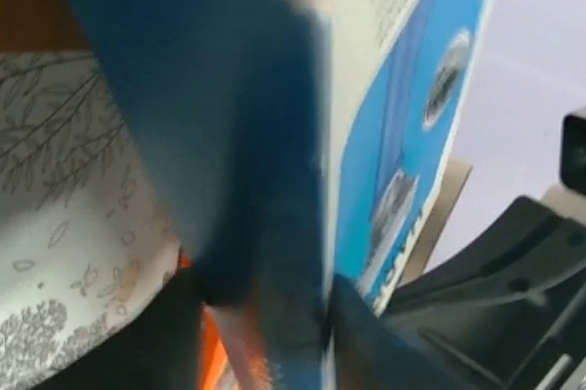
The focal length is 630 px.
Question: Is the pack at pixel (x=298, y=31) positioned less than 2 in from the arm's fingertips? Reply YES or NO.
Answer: NO.

